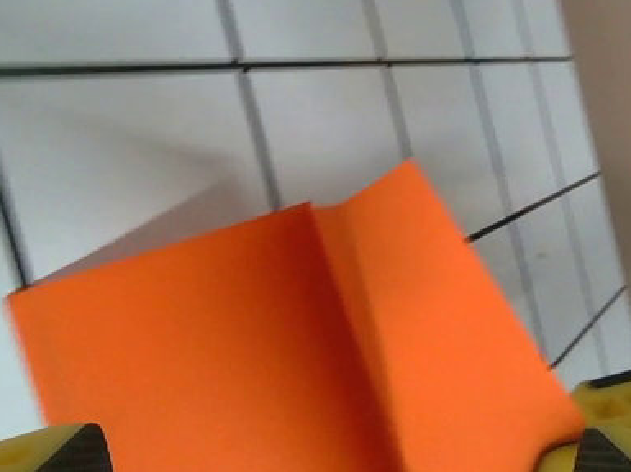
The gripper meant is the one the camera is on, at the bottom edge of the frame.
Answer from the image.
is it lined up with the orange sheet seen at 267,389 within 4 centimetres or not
nope
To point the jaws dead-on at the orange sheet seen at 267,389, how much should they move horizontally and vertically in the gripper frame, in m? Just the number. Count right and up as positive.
-0.024, -0.073
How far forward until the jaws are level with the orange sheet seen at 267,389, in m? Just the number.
0.098
